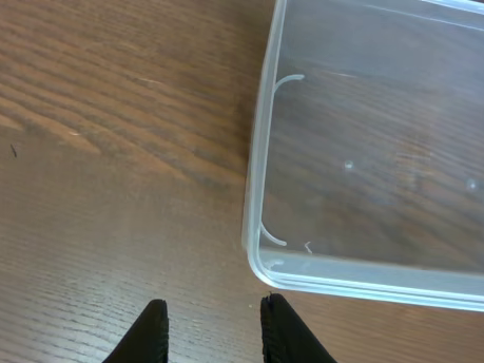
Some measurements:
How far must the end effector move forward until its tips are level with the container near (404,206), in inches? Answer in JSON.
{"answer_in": 7.6}
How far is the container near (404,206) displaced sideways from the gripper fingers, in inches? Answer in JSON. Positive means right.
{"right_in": 6.1}
